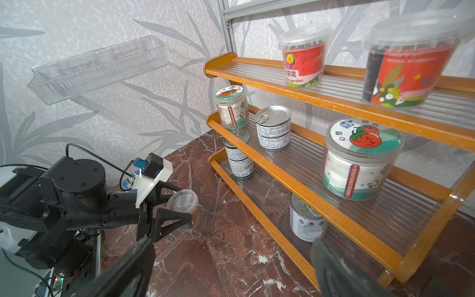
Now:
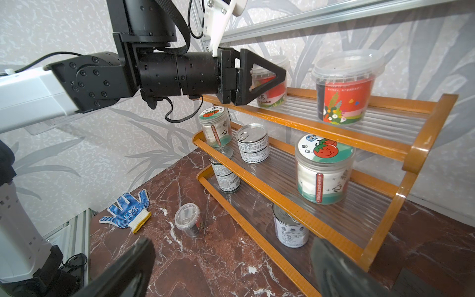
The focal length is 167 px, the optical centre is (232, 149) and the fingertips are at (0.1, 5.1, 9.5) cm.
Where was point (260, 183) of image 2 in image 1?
[279, 171]
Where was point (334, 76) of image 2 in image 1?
[401, 41]
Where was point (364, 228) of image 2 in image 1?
[401, 232]
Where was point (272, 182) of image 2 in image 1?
[292, 171]
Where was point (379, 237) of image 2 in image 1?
[424, 244]
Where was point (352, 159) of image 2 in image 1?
[398, 152]
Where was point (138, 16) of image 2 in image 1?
out of view
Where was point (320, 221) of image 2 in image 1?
[348, 218]
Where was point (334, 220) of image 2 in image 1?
[364, 219]
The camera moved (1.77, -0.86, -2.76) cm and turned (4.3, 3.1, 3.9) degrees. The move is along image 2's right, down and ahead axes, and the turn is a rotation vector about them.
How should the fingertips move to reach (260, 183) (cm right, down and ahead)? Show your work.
In image 1: (279, 171)
Lens distortion: small, but non-square pixels can throw off triangulation
Depth by eye ~ 34.6 cm
Right of the camera ~ 6.0 cm
Down from the camera ~ 6.6 cm
From the fingertips = (right, down, depth) - fingertips = (6.0, 6.6, 34.6) - (0.1, 5.1, 9.5) = (5.9, 1.5, 25.1) cm
If I closed now, would that point be between the fingertips? no
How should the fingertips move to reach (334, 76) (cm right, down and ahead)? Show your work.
In image 1: (401, 41)
Lens distortion: small
Without the rotation = (401, 41) rotated by (-4.3, -3.1, -3.9) degrees = (370, 53)
Disparity in x = 370 - 334 = 36 px
Pixels from centre = 370 - 232 = 138 px
Depth = (focal length * move right - pixels from centre * move ahead) / disparity = (167 * 1.77 - 138 * (-2.76)) / 36 = (295.59 - (-380.88)) / 36 = 676.47 / 36 = 18.8 cm
Right of the camera ~ 11.5 cm
Down from the camera ~ -7.6 cm
From the fingertips = (right, down, depth) - fingertips = (11.5, -7.6, 18.8) - (0.1, 5.1, 9.5) = (11.4, -12.7, 9.3) cm
If I closed now, would that point be between the fingertips? no
